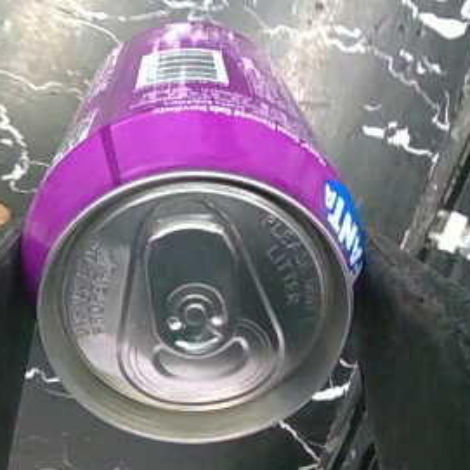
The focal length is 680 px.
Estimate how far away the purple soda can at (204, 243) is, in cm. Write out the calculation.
True span ≈ 6.2 cm
Opposite edges: (50, 166), (350, 316)
Span in the image = sqrt((350 - 50)^2 + (316 - 166)^2) = 335 px
Distance from the camera = focal length * true span / span in the image = 680 * 6.2 / 335 = 12.6 cm
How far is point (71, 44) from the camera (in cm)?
33.3
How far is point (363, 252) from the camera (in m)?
0.133
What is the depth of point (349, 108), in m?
0.354
